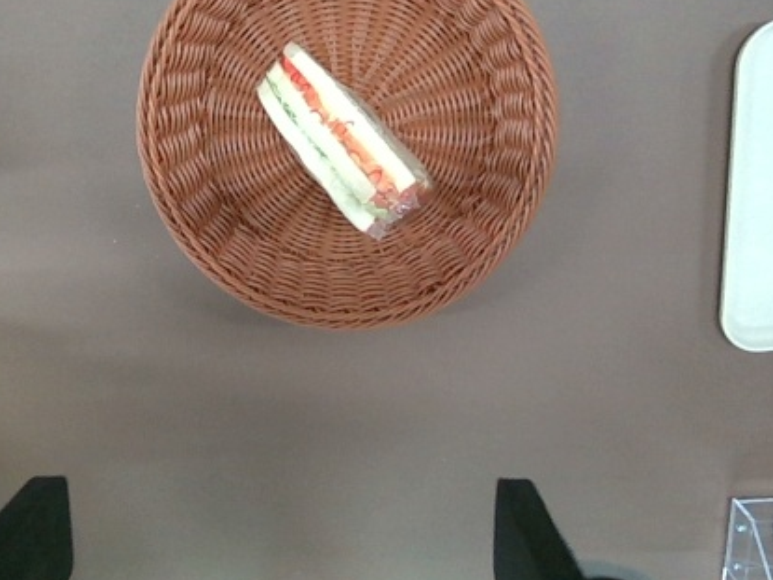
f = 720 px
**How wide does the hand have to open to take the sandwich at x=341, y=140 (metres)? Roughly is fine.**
0.05

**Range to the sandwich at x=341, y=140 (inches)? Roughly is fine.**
18

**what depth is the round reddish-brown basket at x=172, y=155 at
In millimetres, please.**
524

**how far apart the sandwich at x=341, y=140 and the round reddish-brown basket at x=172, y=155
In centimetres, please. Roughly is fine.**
14

